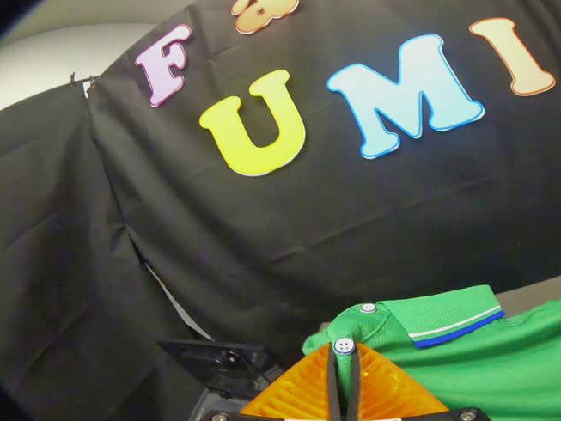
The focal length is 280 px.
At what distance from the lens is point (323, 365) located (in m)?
0.111

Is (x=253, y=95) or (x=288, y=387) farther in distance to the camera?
(x=253, y=95)

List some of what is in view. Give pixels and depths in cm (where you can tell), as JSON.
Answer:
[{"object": "dark glossy panel", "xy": [222, 363], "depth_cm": 44.3}, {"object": "green polo shirt", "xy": [549, 381]}]

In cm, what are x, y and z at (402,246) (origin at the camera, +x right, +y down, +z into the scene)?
(34.6, 11.6, 74.4)

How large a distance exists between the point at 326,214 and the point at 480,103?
1.875ft

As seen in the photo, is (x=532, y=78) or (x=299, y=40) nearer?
(x=532, y=78)

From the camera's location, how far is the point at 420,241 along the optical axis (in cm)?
72.1

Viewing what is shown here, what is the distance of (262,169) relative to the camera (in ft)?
2.795

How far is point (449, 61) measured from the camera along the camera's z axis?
0.554 meters

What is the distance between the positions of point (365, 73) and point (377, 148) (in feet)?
0.816

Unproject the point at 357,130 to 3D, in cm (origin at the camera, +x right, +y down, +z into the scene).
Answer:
(20.1, -25.7, 72.5)

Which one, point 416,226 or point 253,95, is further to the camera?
point 253,95

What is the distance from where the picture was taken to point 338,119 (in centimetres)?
73.9

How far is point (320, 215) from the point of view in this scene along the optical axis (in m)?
0.814

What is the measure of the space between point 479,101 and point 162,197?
1040 millimetres

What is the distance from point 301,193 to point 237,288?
0.437 m

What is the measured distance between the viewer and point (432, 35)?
0.548m

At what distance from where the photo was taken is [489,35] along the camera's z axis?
468 millimetres
